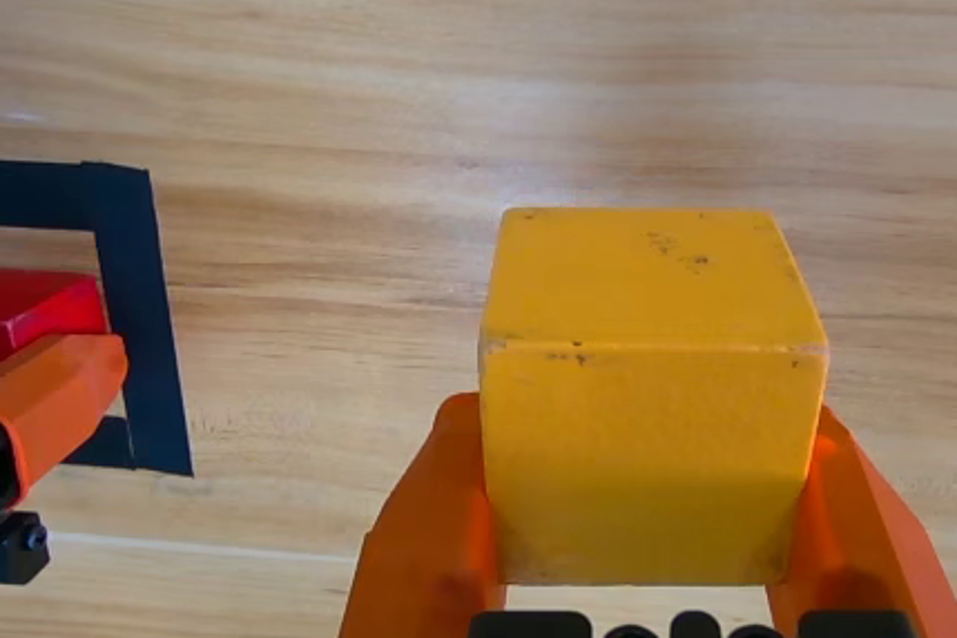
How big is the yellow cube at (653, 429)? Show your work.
Physical size ≈ 5.5 cm
Edge pixels: (653, 210), (653, 583)
Size in pixels = 583 − 210 = 373 px
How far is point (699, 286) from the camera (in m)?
0.12
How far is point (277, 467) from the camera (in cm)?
28.8
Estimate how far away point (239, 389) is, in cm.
27.7
